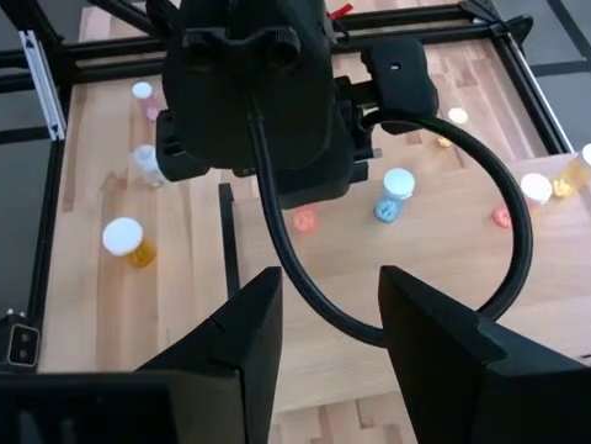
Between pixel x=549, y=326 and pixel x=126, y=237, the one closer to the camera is pixel x=549, y=326.
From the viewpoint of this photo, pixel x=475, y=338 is 67 mm away.
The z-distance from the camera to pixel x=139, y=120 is 631 mm.
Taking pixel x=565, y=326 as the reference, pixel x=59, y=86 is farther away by 297 mm.
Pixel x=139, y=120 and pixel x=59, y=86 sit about 147 mm from each other.
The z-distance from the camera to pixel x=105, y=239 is 474 mm.
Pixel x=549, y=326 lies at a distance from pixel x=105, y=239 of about 471 mm.
